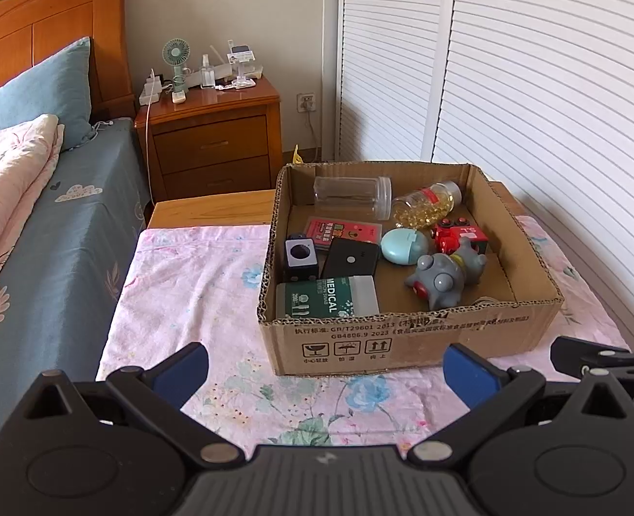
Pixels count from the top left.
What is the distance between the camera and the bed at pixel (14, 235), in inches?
~23.0 inches
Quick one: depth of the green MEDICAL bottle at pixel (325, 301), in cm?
~29.3 centimeters
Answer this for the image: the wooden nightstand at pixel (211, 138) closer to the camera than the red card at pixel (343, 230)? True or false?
False
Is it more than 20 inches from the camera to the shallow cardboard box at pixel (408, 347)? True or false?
False
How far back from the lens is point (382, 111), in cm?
~114.0 centimeters
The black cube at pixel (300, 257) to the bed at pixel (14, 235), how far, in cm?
~69.4 centimeters
